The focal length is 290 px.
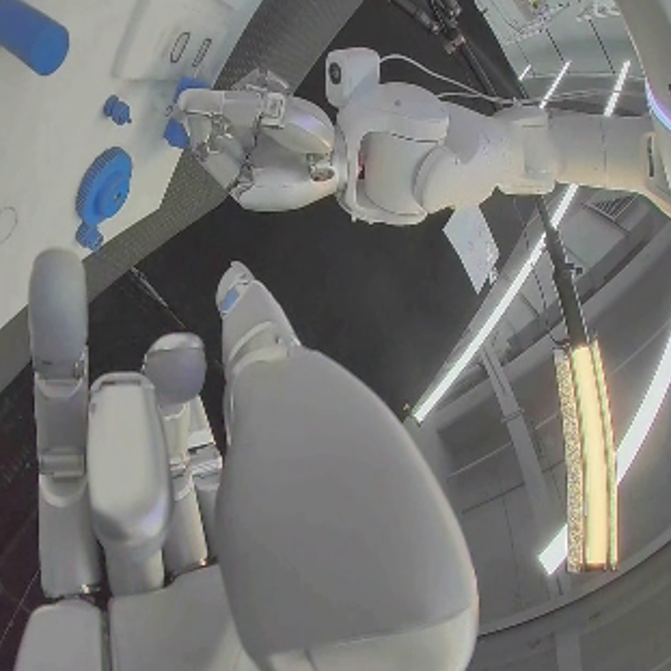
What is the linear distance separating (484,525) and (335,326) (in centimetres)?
265.9

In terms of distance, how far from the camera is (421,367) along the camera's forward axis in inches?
52.08

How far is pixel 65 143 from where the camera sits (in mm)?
126

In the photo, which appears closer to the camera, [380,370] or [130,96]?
[130,96]

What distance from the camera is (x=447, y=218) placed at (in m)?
1.154

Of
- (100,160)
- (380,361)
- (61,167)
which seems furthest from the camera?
(380,361)

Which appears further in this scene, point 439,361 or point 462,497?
point 462,497

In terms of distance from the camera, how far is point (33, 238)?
0.137 m

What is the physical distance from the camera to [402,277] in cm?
118.1

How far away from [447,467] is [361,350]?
8.386 feet

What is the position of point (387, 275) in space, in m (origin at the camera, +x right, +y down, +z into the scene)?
(0.207, -0.191, 1.165)

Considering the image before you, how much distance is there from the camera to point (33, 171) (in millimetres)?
108

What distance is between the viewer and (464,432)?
316.6cm

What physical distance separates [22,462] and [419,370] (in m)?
1.477

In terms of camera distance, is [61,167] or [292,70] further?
[292,70]

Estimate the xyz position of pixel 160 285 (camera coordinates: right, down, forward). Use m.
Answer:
(-0.629, -0.165, 0.939)

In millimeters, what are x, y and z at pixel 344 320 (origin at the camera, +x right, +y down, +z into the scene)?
(35, -48, 1176)

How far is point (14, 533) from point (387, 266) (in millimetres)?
1387

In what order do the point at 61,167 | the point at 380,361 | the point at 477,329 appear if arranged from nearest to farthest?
1. the point at 61,167
2. the point at 380,361
3. the point at 477,329

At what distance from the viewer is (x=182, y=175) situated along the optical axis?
1.231 feet

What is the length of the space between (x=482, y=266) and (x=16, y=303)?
1454 millimetres

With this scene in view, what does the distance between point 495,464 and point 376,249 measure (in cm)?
260.4

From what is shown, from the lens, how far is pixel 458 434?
3.226 m
